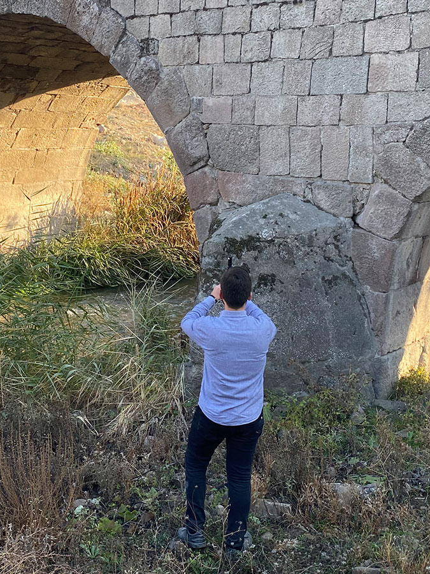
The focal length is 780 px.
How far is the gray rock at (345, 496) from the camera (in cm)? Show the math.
Edges: (331, 489), (361, 489)
Real size: about 13.9 cm
Size in pixels = 361 - 331 = 30 px
Distance = focal length * real size / size in pixels = 780 * 13.9 / 30 = 361.4 cm
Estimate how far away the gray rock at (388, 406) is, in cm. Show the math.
Edges: (373, 403), (407, 407)
Real size: about 20.4 cm
Size in pixels = sqrt((407 - 373)^2 + (407 - 403)^2) = 34 px
Distance = focal length * real size / size in pixels = 780 * 20.4 / 34 = 468.0 cm
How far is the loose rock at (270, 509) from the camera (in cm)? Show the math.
Edges: (250, 506), (290, 513)
Real size: about 18.4 cm
Size in pixels = sqrt((290 - 250)^2 + (513 - 506)^2) = 41 px
Distance = focal length * real size / size in pixels = 780 * 18.4 / 41 = 350.0 cm
